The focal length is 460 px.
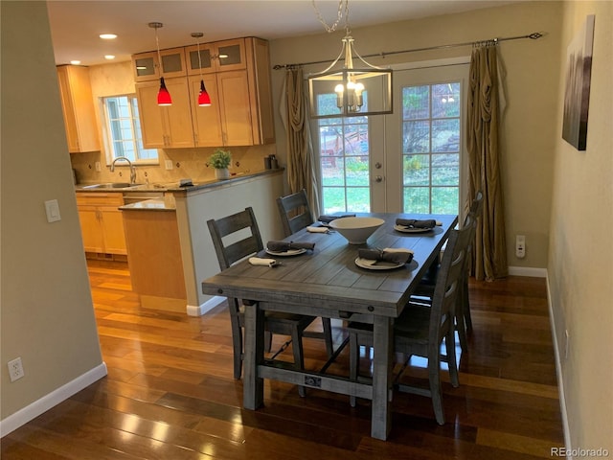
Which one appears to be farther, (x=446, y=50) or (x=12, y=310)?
(x=446, y=50)

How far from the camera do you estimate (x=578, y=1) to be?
253 centimetres

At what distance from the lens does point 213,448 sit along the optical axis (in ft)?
7.23

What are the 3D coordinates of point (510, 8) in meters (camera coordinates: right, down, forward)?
(1.79, -1.94, 3.98)

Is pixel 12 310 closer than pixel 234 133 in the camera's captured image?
Yes

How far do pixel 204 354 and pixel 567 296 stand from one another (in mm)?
2294

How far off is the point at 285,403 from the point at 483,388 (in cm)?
112

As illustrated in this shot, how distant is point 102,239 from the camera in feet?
18.8

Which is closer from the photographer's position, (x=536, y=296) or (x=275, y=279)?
(x=275, y=279)

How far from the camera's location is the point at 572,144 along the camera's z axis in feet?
7.52

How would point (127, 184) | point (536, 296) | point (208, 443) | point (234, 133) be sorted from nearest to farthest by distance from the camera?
point (208, 443) → point (536, 296) → point (234, 133) → point (127, 184)

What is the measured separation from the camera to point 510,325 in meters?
3.34

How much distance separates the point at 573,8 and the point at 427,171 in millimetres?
1944

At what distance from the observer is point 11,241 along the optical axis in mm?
2402

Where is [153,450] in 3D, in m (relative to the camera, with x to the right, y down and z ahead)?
(-0.74, 1.08, 2.22)

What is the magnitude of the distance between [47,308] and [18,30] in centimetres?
151

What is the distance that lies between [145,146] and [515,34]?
423 centimetres

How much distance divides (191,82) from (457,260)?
3.92m

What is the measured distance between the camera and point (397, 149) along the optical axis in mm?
4637

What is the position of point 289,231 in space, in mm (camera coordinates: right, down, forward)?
(-121, 10, 3303)

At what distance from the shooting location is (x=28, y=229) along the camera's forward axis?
2486 mm

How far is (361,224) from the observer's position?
288 cm

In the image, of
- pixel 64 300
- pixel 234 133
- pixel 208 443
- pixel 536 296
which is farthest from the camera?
pixel 234 133
